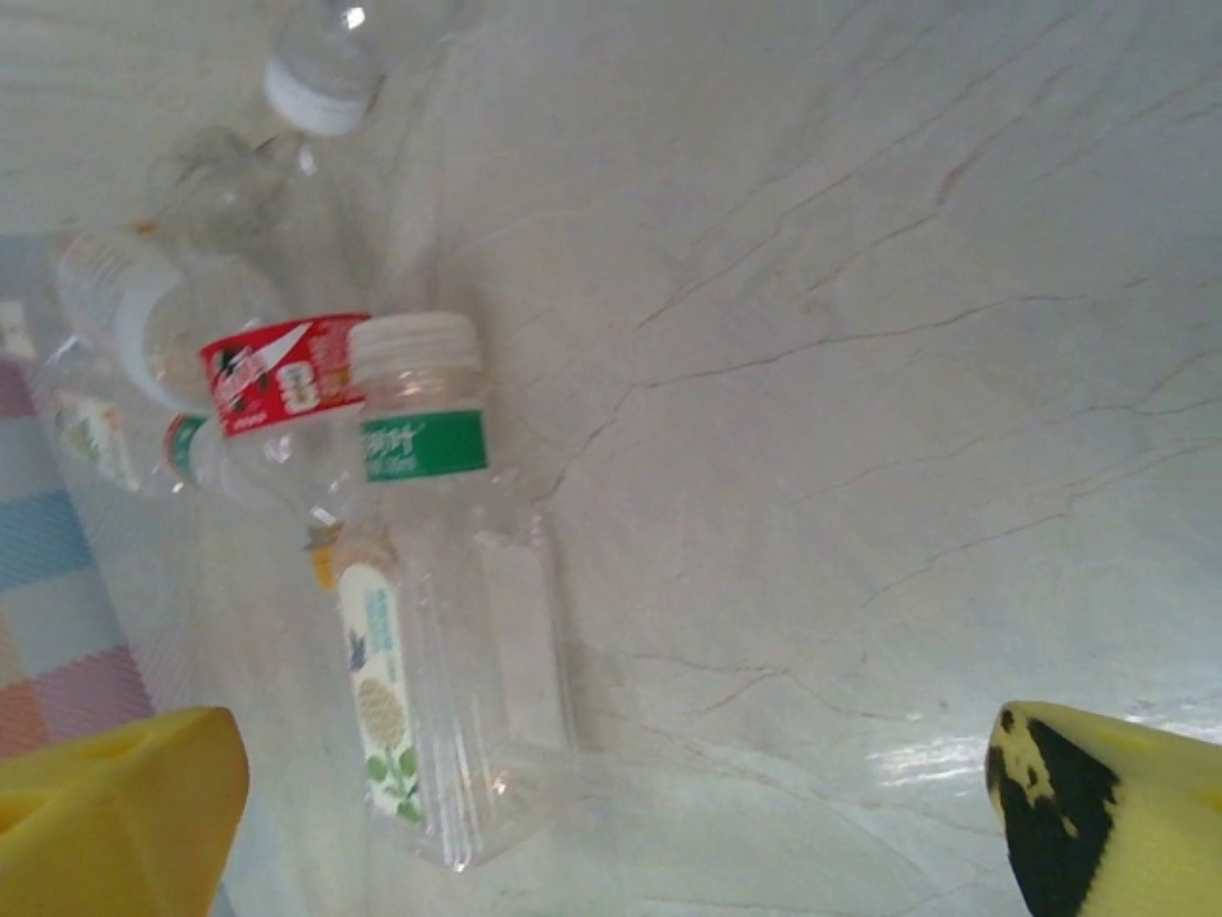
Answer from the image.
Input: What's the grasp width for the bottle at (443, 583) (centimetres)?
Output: Around 6.8 cm across.
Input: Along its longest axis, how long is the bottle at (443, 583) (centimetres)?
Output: Around 16.2 cm long.
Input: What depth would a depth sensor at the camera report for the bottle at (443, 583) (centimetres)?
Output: Somewhere near 21.9 cm.
